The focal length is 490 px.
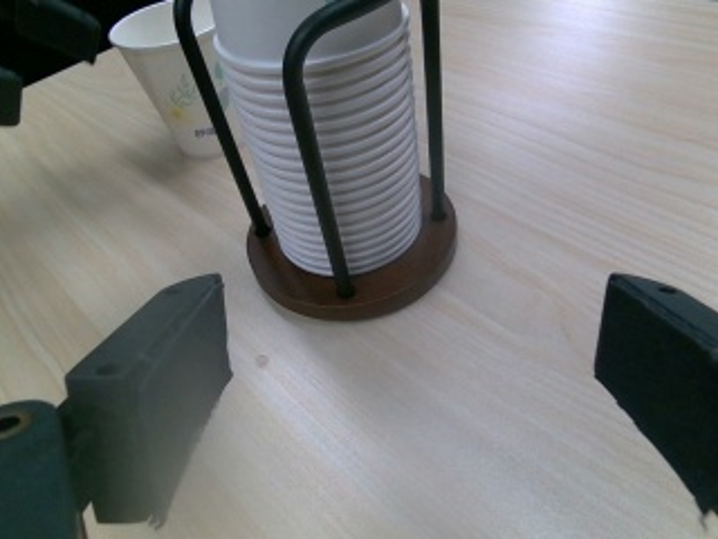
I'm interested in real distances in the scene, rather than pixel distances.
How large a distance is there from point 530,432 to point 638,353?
0.106 m

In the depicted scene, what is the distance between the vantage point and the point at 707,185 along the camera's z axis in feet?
0.821

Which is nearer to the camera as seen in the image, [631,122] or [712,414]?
[712,414]

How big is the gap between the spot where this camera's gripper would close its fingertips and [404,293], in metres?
0.106

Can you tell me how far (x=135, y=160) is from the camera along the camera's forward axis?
340mm

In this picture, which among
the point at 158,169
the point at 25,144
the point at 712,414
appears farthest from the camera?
the point at 25,144

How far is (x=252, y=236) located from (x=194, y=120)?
0.352 ft

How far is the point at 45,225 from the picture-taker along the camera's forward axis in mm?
305

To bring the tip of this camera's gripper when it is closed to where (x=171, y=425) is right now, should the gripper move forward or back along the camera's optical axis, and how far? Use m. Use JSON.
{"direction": "back", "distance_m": 0.037}

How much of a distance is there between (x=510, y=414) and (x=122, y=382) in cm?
15.5

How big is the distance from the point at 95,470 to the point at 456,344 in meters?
0.161

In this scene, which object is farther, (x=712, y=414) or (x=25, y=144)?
(x=25, y=144)

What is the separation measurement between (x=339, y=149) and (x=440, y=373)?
98 millimetres

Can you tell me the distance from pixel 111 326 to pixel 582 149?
0.275 metres

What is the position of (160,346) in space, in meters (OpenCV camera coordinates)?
(-0.029, 0.011, 0.072)

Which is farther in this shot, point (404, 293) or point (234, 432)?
point (404, 293)

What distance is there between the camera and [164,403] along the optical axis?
0.237 ft

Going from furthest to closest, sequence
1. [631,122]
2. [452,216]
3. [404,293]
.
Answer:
[631,122] → [452,216] → [404,293]

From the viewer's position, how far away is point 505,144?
0.295m

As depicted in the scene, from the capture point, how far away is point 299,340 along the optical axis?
0.221 m

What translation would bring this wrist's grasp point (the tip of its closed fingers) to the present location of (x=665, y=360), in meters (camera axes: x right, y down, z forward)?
(0.038, 0.008, -0.035)

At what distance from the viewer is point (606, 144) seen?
28.2cm

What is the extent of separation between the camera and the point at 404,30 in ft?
0.559

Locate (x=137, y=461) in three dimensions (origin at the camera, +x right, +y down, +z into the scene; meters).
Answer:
(-0.030, 0.026, 0.067)

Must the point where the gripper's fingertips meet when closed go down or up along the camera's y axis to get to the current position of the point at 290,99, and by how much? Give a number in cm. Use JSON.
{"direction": "up", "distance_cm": 5.7}

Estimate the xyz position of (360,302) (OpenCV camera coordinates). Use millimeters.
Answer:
(1, 14, 214)

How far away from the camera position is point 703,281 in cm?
21.2
